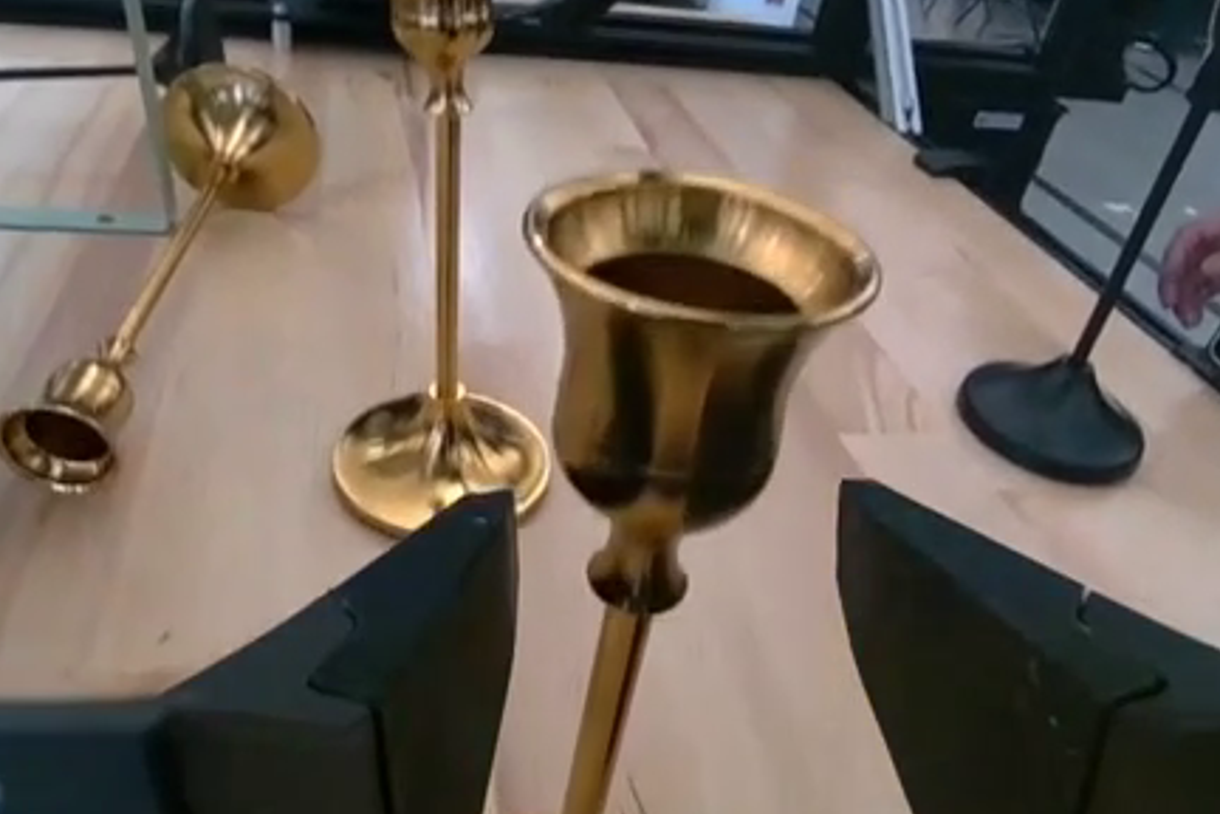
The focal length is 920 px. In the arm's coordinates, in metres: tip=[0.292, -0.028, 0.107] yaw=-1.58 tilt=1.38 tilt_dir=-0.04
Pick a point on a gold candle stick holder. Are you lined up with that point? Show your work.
Gold candle stick holder: pixel (701, 272)
Going straight down, the gripper lands at: (685, 526)
Error right in the image ≈ -0.004 m
Error up in the image ≈ 0.001 m
Image right, in the arm's axes = (cos(yaw), sin(yaw)) = (cos(-1.58), sin(-1.58)) = (-0.009, -1.000)
Image up, in the arm's axes = (-sin(yaw), cos(yaw)) = (1.000, -0.009)
Move = error right × image right + error up × image up = -0.004 × (-0.009, -1.000) + 0.001 × (1.000, -0.009) = (0.001, 0.004) m
Goal = tip + move = (0.292, -0.028) + (0.001, 0.004) = (0.293, -0.024) m
Length of the move = √(0.001² + 0.004²) = 0.004 m
Lined up (within 0.02 m)? 0.004 < 0.02, so yes
